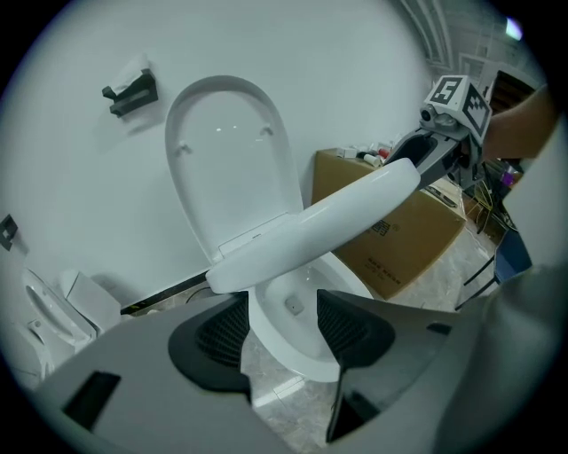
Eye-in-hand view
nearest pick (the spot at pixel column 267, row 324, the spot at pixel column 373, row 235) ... The spot at pixel column 267, row 324.
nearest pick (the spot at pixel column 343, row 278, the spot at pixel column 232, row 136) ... The spot at pixel column 232, row 136.
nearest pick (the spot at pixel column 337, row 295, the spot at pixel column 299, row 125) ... The spot at pixel column 337, row 295.
